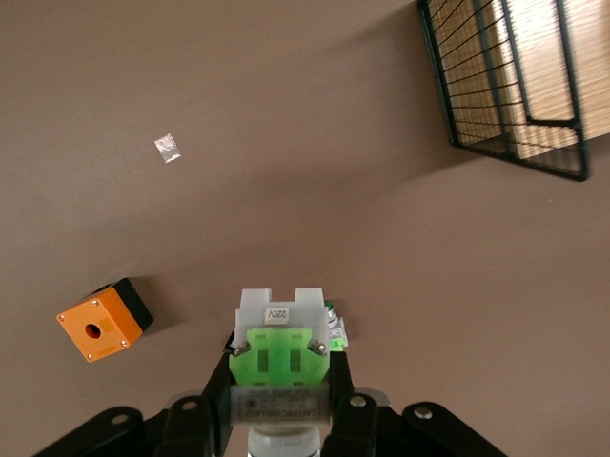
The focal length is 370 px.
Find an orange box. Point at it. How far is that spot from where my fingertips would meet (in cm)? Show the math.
Where the fingertips would meet: pixel (284, 372), depth: about 16.4 cm
Orange box: pixel (107, 323), depth: about 46.4 cm
Forward = object depth - fingertip depth = 46.4 - 16.4 = 30.0 cm
Right of the fingertips: about -24.4 cm
Down from the fingertips: about 5.3 cm
Straight-line distance = sqrt(forward^2 + right^2 + down^2) = sqrt(30.0^2 + (-24.4)^2 + 5.3^2) = 39.0 cm
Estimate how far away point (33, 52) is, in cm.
43.5
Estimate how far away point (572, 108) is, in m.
0.19
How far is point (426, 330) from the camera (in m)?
0.49
